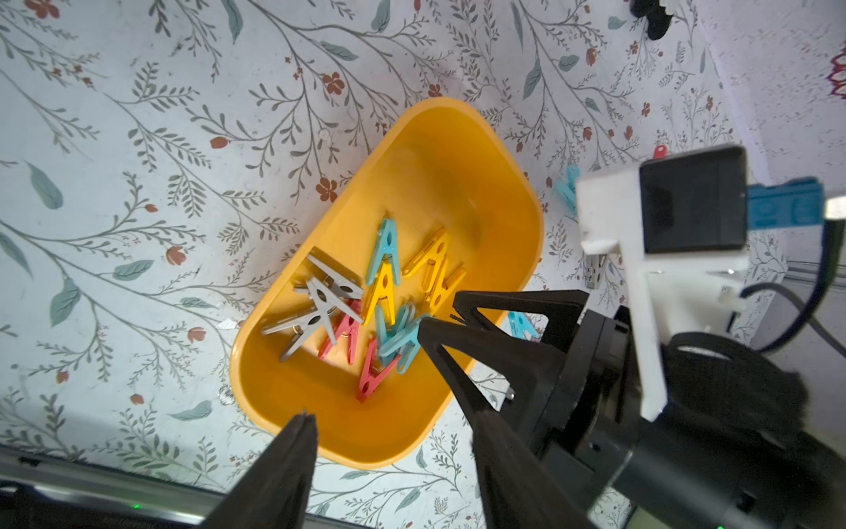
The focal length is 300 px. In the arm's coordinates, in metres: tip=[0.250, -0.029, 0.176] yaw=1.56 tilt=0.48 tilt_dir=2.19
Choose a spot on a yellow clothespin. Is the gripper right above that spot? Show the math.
Yellow clothespin: pixel (383, 285)
Spot straight below the gripper: (329, 299)
Offset right in the picture ≈ 0.049 m
Offset up in the picture ≈ 0.001 m
Picture right, in the arm's axes = (cos(yaw), sin(yaw)) = (cos(1.56), sin(1.56)) = (0.011, 1.000)
Picture up, in the arm's axes = (-sin(yaw), cos(yaw)) = (-1.000, 0.011)
Move = offset right × picture right + offset up × picture up = 0.049 × (0.011, 1.000) + 0.001 × (-1.000, 0.011) = (0.000, 0.049) m
Goal = tip + move = (0.250, -0.029) + (0.000, 0.049) = (0.250, 0.020) m
Distance to move = √(0.000² + 0.049²) = 0.049 m
Lined up (within 0.02 m)? 0.049 ≥ 0.02, so no
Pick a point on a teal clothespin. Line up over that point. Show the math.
Teal clothespin: pixel (386, 243)
Spot straight below the gripper: (329, 299)
Offset right in the picture ≈ 0.051 m
Offset up in the picture ≈ 0.036 m
Picture right, in the arm's axes = (cos(yaw), sin(yaw)) = (cos(1.56), sin(1.56)) = (0.011, 1.000)
Picture up, in the arm's axes = (-sin(yaw), cos(yaw)) = (-1.000, 0.011)
Move = offset right × picture right + offset up × picture up = 0.051 × (0.011, 1.000) + 0.036 × (-1.000, 0.011) = (-0.035, 0.051) m
Goal = tip + move = (0.250, -0.029) + (-0.035, 0.051) = (0.215, 0.022) m
Distance to move = √((-0.035)² + 0.051²) = 0.062 m
Lined up before the move (within 0.02 m)? 0.062 ≥ 0.02, so no
